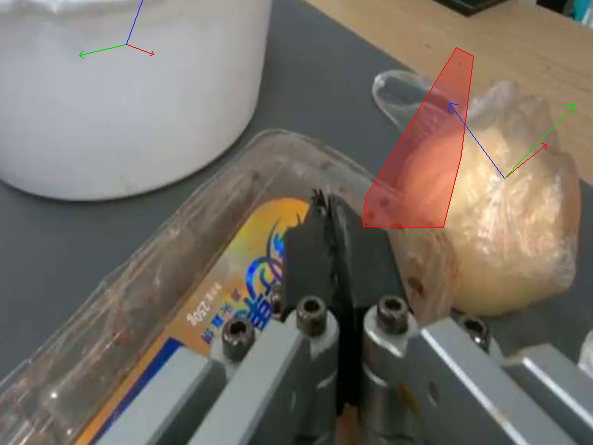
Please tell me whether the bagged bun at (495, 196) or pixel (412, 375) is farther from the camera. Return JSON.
{"answer": "bagged bun at (495, 196)"}
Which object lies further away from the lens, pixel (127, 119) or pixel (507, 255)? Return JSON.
{"answer": "pixel (127, 119)"}
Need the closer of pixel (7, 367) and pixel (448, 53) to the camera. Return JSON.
{"answer": "pixel (7, 367)"}
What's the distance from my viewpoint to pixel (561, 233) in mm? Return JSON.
{"answer_mm": 156}
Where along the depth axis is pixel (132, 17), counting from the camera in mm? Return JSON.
{"answer_mm": 154}
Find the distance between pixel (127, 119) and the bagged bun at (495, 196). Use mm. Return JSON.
{"answer_mm": 177}
